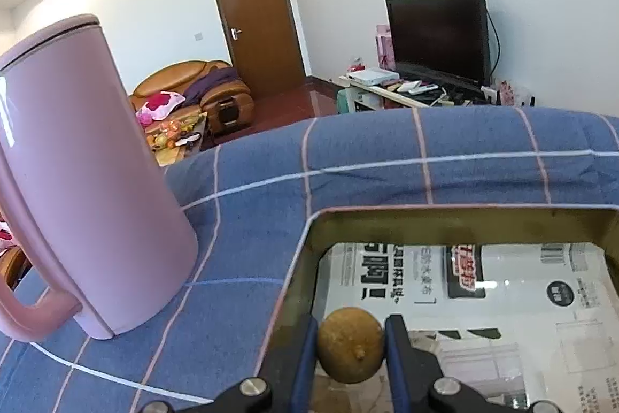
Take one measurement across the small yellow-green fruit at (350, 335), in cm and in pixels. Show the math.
Real span: about 2.7 cm
Edge pixels: (350, 307), (350, 383)
Span in pixels = 383 - 307 = 76 px
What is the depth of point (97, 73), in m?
0.137
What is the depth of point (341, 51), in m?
2.738
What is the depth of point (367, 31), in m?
2.180
